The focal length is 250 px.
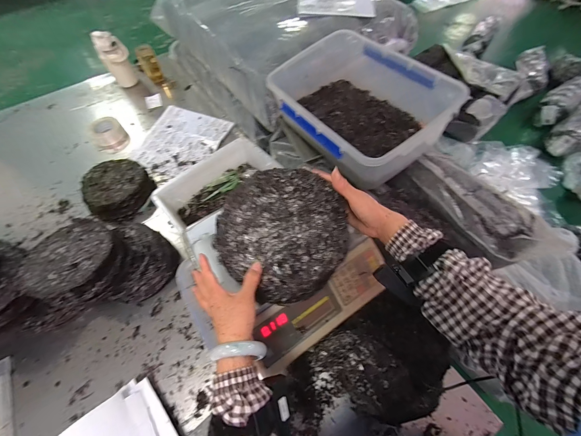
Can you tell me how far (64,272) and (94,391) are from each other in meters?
0.30

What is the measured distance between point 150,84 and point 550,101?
8.888 ft

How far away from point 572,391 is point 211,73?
122.3 cm

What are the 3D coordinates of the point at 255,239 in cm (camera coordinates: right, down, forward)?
(-5.6, 3.4, 40.4)

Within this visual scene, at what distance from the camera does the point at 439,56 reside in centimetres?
223.4

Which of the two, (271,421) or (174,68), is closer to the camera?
(271,421)

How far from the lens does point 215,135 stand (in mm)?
1027

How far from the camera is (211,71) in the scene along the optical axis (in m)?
1.00

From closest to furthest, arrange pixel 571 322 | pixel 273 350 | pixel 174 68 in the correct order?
1. pixel 571 322
2. pixel 273 350
3. pixel 174 68

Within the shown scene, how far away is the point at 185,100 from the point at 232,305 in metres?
1.28

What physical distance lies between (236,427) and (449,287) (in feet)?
0.96

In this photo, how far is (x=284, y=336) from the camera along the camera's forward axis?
0.47 m

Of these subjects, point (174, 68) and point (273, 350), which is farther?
point (174, 68)

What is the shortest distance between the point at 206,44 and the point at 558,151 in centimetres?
229.8

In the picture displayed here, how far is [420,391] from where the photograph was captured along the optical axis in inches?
19.28

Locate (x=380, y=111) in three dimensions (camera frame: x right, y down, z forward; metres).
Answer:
(0.254, -0.300, 0.710)

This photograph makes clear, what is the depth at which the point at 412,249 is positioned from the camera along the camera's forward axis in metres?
0.36

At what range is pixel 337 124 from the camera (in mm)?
685

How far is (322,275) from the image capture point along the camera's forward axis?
37.5 centimetres

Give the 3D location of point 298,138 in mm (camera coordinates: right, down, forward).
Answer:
(23, -235, 745)

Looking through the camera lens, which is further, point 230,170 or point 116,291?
point 230,170

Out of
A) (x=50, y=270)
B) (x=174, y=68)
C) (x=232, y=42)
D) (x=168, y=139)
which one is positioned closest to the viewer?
(x=50, y=270)

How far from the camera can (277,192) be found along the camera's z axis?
0.42 metres
